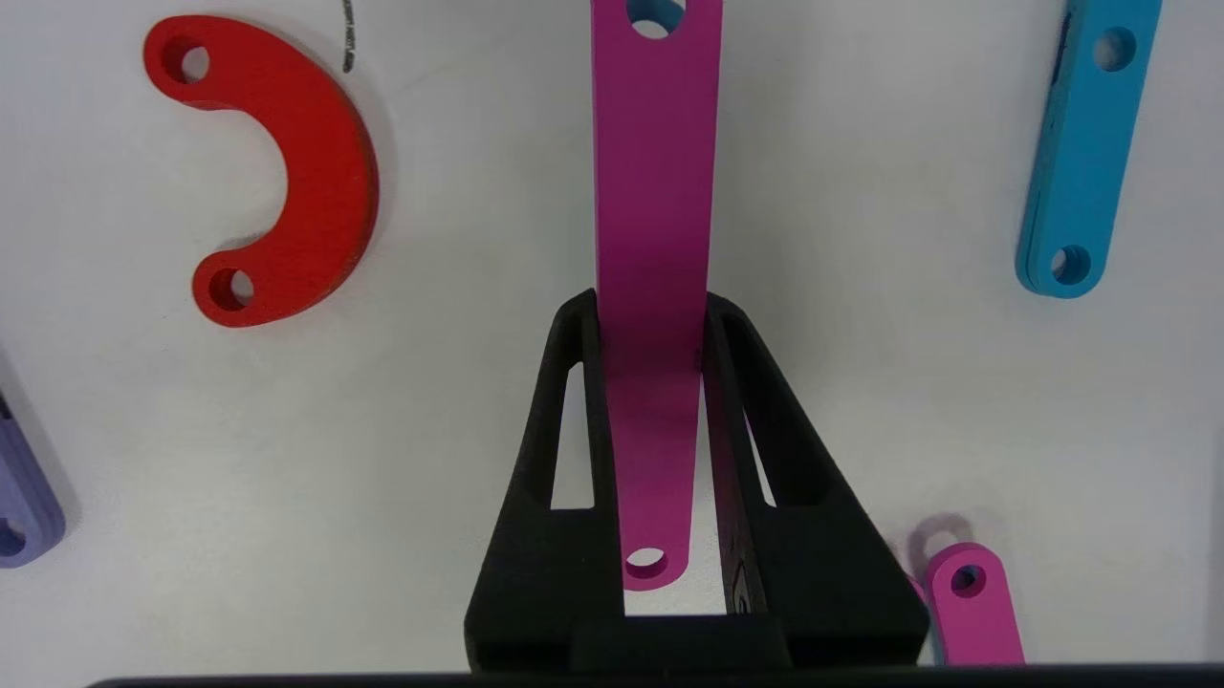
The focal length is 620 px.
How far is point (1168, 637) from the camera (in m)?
0.177
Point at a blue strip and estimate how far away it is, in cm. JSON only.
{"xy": [1091, 154], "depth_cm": 15.0}
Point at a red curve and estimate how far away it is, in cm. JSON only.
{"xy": [302, 182], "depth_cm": 14.1}
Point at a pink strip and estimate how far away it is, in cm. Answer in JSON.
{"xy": [656, 182], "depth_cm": 10.6}
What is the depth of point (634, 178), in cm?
10.6
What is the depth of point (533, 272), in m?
0.154
